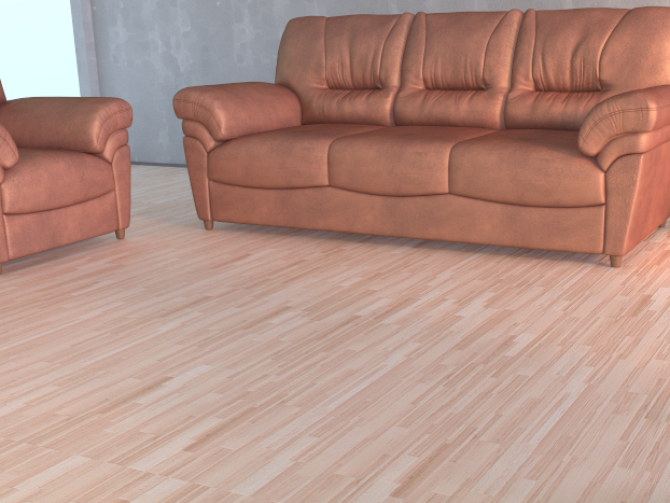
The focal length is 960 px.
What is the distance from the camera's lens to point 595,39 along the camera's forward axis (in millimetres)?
4143

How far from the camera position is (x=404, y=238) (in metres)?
4.22

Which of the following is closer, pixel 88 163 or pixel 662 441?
pixel 662 441

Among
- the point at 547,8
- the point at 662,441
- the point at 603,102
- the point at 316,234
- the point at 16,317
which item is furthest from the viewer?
the point at 547,8

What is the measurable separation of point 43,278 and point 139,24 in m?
3.37

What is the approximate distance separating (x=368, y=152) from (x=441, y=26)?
3.05 feet

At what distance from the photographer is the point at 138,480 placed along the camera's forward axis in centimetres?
198

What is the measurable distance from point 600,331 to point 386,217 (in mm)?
1370

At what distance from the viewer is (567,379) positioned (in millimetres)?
2451

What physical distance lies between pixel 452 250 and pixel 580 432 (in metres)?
1.89

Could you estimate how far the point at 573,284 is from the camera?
3.37m

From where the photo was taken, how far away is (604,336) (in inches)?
110

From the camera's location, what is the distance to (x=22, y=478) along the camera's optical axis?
2017mm

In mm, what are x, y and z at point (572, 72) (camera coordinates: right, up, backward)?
(1046, 786, -4207)

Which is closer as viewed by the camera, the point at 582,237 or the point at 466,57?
the point at 582,237

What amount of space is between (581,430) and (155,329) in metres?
1.44

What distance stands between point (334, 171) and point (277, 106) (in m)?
0.78

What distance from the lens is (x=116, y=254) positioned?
409 cm

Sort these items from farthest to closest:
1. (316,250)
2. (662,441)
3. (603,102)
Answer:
(316,250)
(603,102)
(662,441)

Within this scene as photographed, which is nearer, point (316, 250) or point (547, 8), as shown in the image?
point (316, 250)

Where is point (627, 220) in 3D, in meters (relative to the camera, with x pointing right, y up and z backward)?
(1.08, 0.12, -3.50)

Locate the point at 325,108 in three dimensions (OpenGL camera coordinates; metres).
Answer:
(-0.04, 0.70, -4.73)

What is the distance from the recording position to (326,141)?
4.13 m
